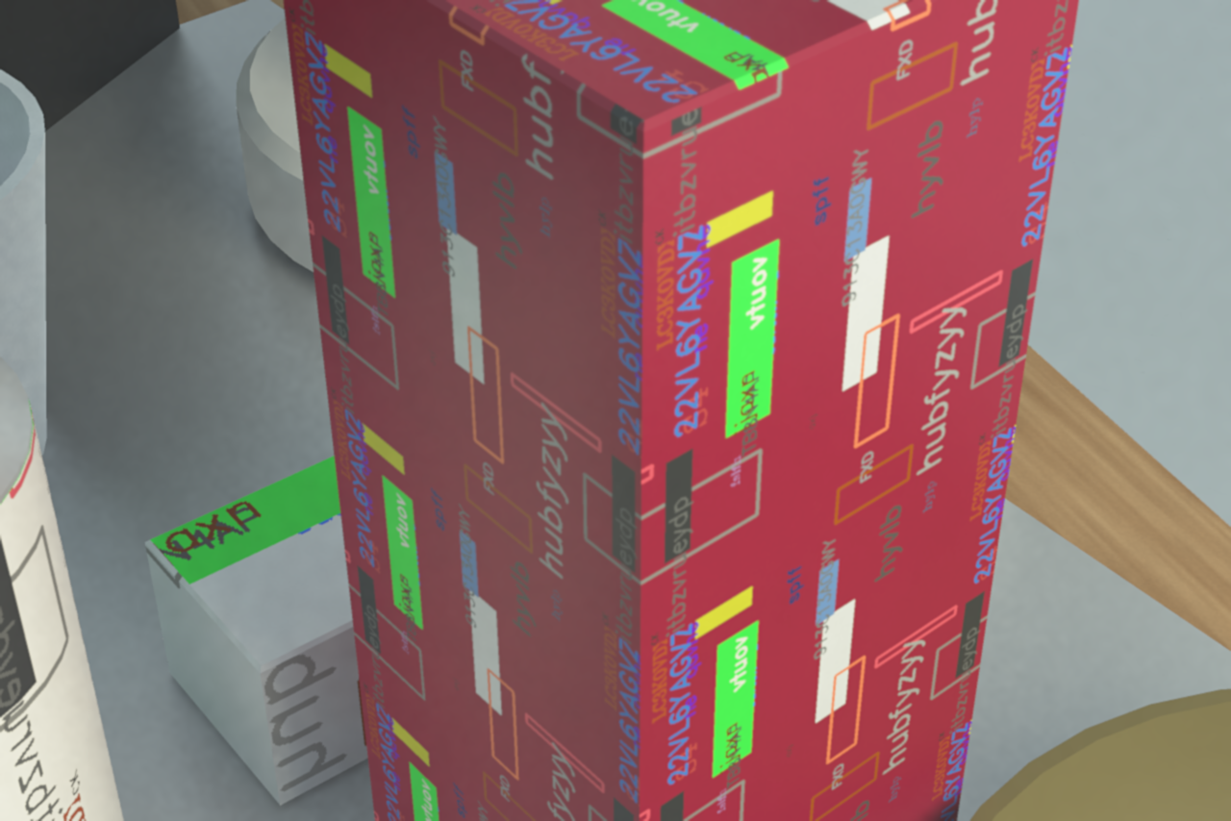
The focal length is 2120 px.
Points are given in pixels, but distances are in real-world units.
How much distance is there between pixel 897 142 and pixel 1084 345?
5.950 feet

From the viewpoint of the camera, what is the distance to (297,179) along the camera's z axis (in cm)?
51.6

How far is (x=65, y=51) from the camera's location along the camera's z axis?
59.1cm

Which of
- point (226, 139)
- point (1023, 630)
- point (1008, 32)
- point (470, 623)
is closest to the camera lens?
point (1008, 32)

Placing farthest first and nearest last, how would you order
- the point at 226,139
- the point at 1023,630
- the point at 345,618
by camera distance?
the point at 226,139, the point at 1023,630, the point at 345,618

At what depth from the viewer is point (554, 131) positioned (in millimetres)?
233

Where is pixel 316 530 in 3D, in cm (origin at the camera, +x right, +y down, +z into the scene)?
(-5.7, 2.3, 40.7)

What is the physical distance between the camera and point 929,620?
1.035 ft

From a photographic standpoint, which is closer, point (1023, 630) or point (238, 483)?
point (1023, 630)

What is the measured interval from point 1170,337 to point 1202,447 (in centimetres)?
16.4

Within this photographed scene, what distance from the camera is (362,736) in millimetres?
405

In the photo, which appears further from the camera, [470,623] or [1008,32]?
[470,623]

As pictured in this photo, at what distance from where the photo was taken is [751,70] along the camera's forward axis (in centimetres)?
22.8

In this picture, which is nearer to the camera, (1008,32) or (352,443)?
(1008,32)

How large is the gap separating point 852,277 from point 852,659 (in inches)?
2.77

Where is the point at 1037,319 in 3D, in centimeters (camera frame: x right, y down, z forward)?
(40.7, -8.8, 204.9)

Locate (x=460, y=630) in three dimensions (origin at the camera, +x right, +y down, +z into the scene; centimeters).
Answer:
(-2.3, 3.2, 30.8)

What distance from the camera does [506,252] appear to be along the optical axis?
0.252 metres

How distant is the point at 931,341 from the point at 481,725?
0.300ft

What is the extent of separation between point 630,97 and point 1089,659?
0.795ft

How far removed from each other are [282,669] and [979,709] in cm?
13.8

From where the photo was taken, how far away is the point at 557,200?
23.9 centimetres

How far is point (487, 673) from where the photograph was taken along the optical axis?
30.7 centimetres
